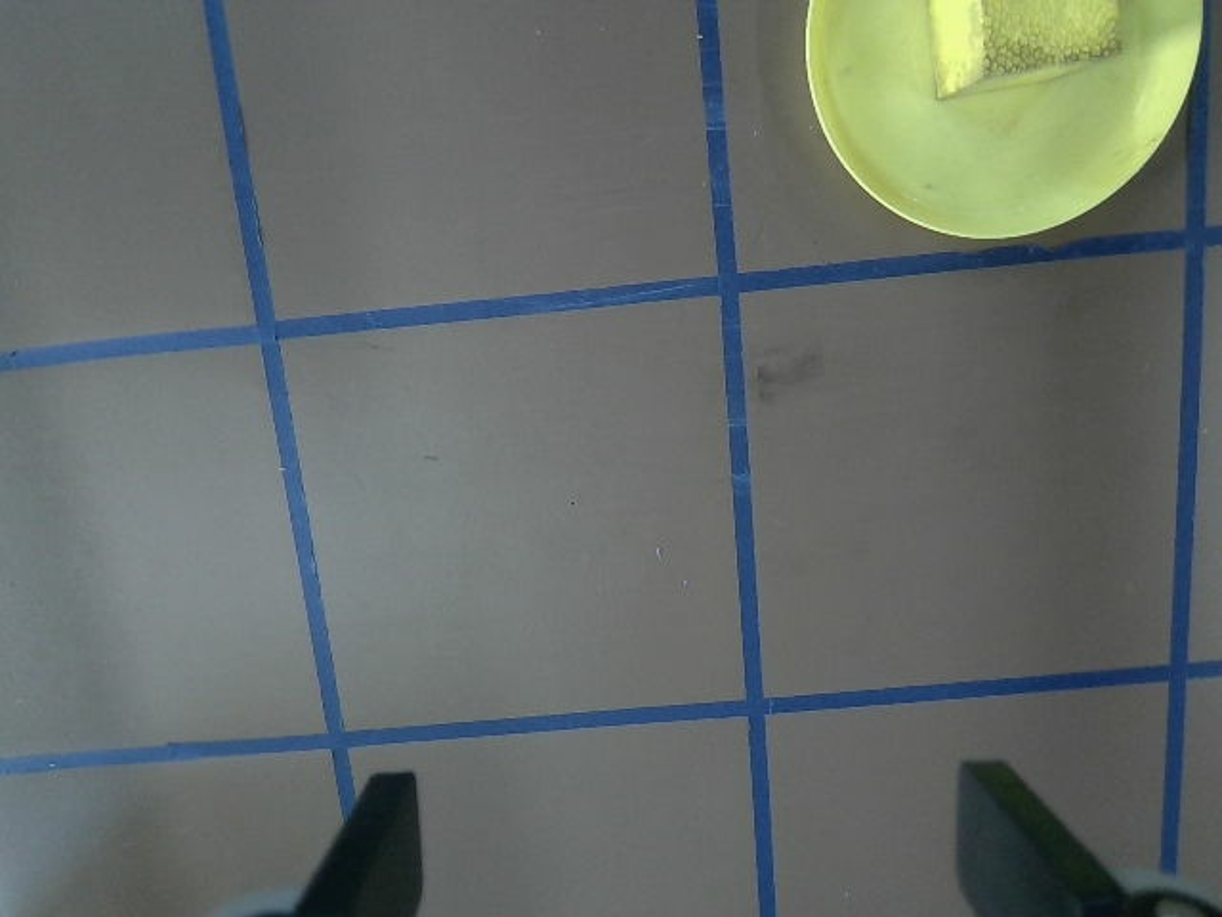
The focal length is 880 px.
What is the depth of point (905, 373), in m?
0.468
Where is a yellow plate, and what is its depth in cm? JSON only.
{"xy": [999, 163], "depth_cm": 44.0}
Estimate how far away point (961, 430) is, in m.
0.474
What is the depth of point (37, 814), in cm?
53.7
